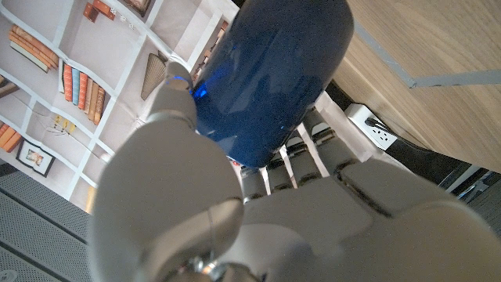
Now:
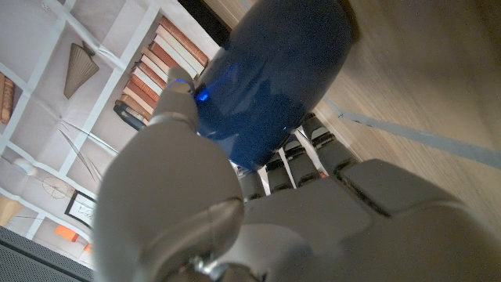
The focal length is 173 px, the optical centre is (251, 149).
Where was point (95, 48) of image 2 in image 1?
[168, 55]
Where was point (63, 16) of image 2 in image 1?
[145, 32]
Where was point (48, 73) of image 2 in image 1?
[130, 80]
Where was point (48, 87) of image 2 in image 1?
[130, 92]
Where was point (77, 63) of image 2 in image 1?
[153, 69]
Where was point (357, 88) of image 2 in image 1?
[452, 41]
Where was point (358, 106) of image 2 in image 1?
[445, 63]
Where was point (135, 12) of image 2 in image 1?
[202, 20]
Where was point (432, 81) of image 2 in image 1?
out of view
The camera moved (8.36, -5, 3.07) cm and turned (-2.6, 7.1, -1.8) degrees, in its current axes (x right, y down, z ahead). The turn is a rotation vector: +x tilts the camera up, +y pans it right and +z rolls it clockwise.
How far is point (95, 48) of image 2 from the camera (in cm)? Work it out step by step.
In image 1: (168, 55)
Lens distortion: small, but non-square pixels can throw off triangulation
Estimated depth: about 39.6 cm
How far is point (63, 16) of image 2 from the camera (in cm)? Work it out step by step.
In image 1: (145, 32)
Lens distortion: small, but non-square pixels can throw off triangulation
Estimated depth: about 38.7 cm
